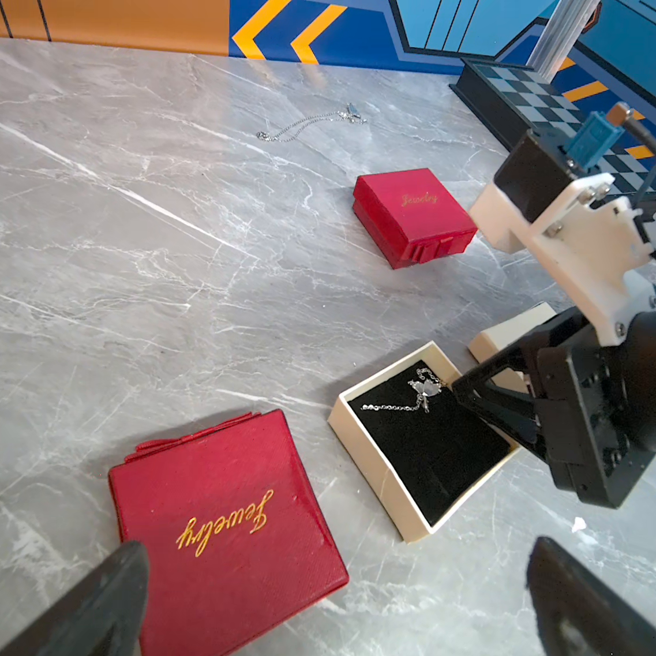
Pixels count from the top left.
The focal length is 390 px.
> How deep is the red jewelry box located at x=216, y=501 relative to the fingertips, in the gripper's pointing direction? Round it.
7 centimetres.
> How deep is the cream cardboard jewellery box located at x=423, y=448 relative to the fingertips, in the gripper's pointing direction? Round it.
12 centimetres.
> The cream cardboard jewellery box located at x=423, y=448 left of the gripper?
No.
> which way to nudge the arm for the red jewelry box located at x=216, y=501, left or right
Left.
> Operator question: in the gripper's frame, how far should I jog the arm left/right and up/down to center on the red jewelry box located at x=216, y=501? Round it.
6 centimetres left; 6 centimetres down.
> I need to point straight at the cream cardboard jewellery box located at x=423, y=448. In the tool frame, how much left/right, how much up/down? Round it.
5 centimetres right; 7 centimetres down.
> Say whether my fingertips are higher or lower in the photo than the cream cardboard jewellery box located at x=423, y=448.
Lower.
